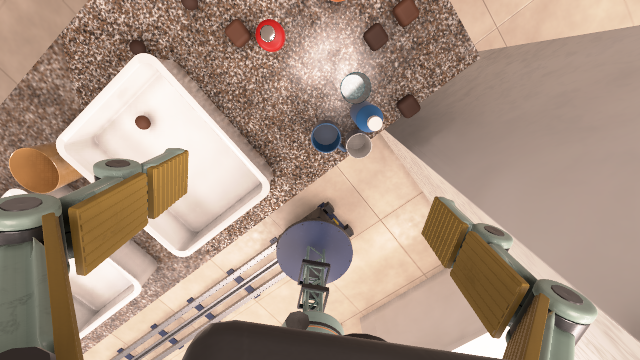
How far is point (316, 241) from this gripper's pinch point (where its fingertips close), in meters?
1.60

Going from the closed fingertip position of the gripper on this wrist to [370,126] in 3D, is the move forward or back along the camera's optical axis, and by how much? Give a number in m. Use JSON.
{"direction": "forward", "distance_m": 0.454}

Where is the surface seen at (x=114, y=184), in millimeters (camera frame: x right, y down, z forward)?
(-95, 2, 130)

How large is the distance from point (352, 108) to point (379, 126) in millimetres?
207

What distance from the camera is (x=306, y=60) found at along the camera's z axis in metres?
0.84

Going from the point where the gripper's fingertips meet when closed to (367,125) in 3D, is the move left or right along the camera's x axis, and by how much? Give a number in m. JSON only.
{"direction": "right", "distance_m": 0.121}

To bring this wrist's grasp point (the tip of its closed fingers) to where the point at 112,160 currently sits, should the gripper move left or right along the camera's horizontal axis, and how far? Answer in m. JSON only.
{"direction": "left", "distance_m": 0.105}

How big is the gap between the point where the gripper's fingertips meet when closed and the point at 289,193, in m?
0.79

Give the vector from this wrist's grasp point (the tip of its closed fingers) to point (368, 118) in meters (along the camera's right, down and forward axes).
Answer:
(0.124, -0.160, 0.479)

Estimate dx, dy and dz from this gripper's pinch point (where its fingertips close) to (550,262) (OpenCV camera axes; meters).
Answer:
(0.307, 0.098, 0.161)

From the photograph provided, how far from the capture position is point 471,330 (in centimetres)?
166.7

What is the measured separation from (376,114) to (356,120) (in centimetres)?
6.1

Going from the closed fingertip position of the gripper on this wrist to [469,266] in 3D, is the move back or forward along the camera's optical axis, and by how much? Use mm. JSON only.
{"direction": "back", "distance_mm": 51}

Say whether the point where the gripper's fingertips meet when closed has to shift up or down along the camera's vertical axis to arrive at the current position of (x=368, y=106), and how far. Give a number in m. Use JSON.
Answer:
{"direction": "up", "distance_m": 0.198}

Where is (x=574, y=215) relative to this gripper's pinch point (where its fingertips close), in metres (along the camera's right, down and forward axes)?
(0.363, 0.040, 0.189)

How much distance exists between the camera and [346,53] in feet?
2.74

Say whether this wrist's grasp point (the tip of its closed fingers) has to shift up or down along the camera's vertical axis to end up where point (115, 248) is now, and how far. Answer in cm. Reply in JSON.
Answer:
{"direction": "down", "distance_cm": 2.2}

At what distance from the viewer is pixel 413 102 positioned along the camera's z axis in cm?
83.9

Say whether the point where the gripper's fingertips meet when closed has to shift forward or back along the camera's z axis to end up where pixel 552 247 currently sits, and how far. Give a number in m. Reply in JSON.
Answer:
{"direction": "forward", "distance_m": 0.175}

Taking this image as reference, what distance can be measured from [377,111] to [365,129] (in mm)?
53
